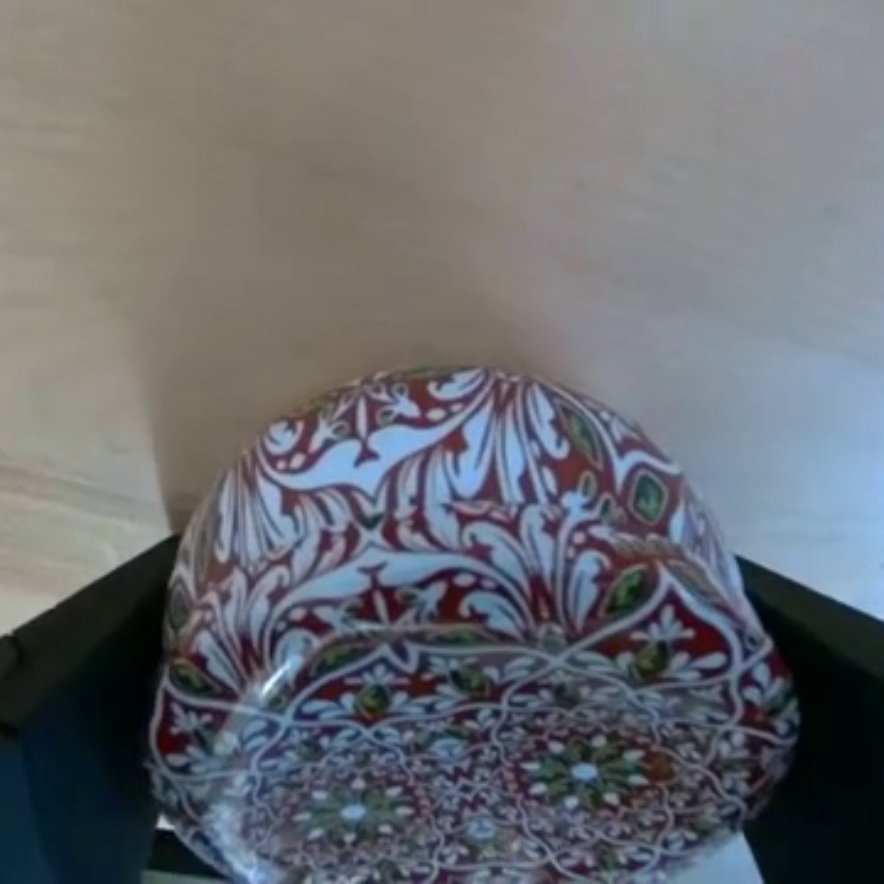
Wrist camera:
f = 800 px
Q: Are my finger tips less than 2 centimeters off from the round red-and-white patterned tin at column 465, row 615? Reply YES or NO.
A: NO
